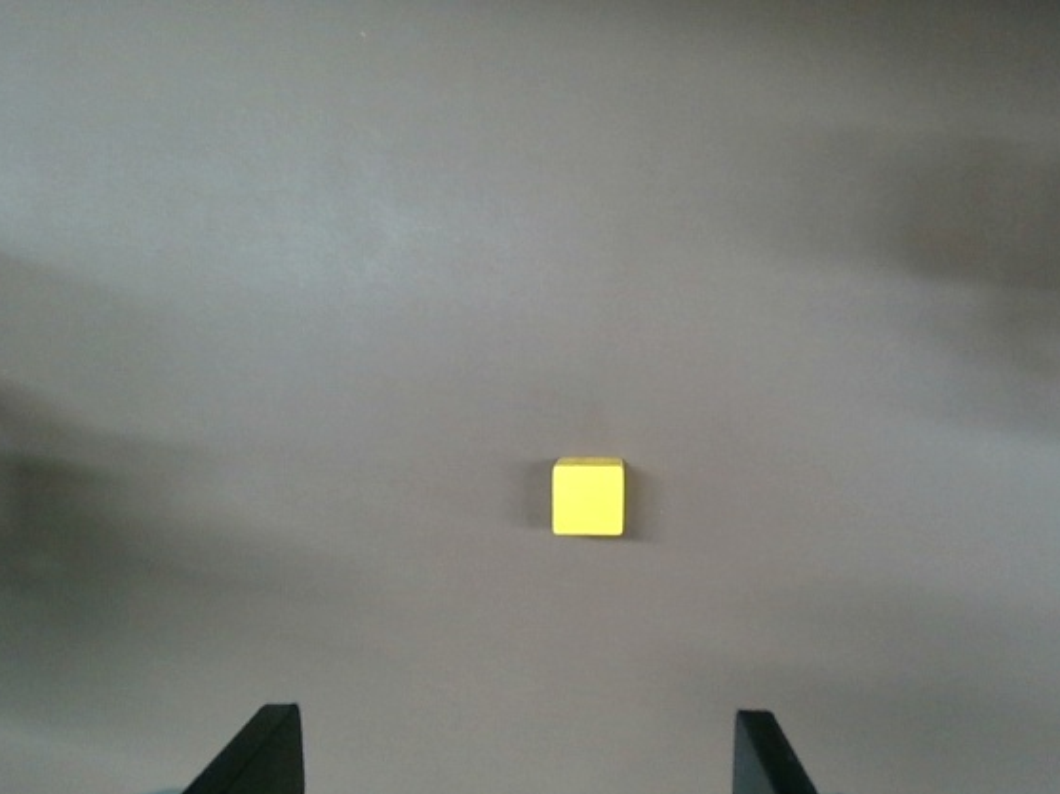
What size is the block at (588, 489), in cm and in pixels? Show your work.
Real size ≈ 5.5 cm
Edge pixels: (588, 457), (588, 535)
Size in the image = 535 - 457 = 78 px
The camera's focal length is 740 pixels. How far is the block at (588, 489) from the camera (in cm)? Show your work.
Distance from the camera = focal length * real size / size in the image = 740 * 5.5 / 78 = 52.2 cm
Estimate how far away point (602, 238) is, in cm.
54.6
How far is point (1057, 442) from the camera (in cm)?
53.1
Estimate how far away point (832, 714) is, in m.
0.57
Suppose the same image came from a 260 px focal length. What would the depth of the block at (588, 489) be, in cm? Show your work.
Distance from the camera = focal length * real size / size in the image = 260 * 5.5 / 78 = 18.3 cm
